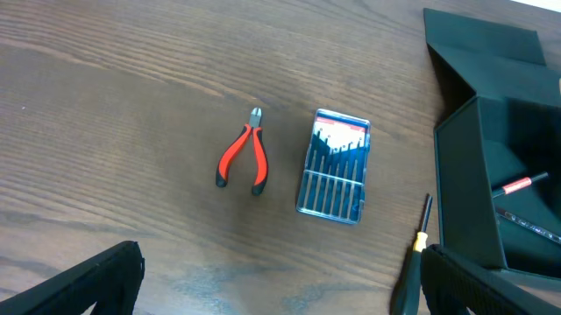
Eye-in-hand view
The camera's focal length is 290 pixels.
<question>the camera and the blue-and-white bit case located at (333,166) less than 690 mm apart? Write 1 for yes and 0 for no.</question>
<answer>1</answer>
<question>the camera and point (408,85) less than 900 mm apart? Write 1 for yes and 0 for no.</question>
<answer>1</answer>
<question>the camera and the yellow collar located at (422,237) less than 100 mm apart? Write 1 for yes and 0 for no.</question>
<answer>0</answer>
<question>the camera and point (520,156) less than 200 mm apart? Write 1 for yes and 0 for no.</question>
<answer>0</answer>
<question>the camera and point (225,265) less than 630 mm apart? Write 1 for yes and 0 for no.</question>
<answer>1</answer>
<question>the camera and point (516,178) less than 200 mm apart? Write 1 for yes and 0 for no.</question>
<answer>0</answer>
